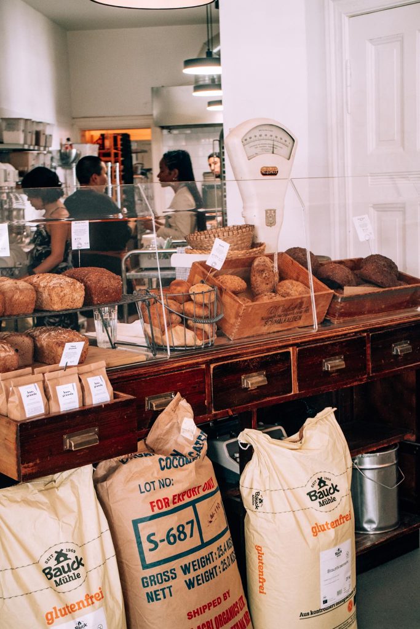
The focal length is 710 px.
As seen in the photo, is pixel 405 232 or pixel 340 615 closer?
pixel 340 615

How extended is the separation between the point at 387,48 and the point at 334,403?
1.65 metres

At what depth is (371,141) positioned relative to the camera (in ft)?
11.0

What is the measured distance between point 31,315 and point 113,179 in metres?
6.80

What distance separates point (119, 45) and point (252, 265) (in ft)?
23.5

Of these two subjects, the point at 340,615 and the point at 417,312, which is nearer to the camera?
the point at 340,615

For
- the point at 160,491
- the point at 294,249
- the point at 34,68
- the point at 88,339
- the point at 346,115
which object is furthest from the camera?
the point at 34,68

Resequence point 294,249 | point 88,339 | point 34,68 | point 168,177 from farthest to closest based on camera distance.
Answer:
point 34,68 > point 168,177 > point 294,249 > point 88,339

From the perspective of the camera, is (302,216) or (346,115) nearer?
(302,216)

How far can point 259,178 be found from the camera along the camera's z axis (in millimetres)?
2385

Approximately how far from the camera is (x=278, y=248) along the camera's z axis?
2643 millimetres

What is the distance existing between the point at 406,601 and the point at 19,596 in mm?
1376

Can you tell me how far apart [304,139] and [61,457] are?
92.1 inches

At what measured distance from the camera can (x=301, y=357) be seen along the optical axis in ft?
7.16

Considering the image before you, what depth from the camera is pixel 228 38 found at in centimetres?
355

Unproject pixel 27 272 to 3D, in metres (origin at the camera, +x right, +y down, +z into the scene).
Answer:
(-0.51, -0.12, 1.97)

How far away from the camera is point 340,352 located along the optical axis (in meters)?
2.28

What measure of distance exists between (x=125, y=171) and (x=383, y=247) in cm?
706

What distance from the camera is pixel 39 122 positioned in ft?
23.6

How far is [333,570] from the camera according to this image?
1985mm

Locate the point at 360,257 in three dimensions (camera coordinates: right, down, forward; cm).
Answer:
(58, -22, 270)

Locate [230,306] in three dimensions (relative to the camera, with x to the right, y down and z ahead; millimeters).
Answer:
(62, -25, 2113)

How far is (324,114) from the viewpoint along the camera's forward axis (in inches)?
136
